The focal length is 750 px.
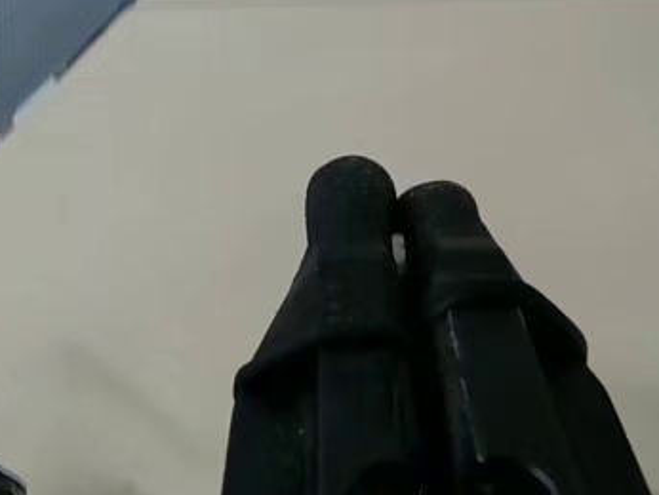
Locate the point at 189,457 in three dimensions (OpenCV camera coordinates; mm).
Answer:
(-47, 71, 261)

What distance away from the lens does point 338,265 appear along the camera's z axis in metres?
0.08

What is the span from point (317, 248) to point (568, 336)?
0.03 meters

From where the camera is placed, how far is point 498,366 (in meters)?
0.07

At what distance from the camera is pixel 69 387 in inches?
12.85

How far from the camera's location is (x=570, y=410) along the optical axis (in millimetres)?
66

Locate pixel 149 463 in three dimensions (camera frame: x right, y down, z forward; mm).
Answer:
(-63, 75, 270)

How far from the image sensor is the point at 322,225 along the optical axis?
3.33 inches

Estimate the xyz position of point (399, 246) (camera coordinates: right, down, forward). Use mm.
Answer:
(8, 0, 91)

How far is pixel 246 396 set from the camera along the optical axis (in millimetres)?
68

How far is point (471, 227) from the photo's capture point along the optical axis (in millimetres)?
87

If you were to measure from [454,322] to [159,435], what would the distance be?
228mm

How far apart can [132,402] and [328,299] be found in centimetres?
24.6

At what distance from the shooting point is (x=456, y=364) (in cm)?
6.5

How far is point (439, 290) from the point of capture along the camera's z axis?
73 millimetres
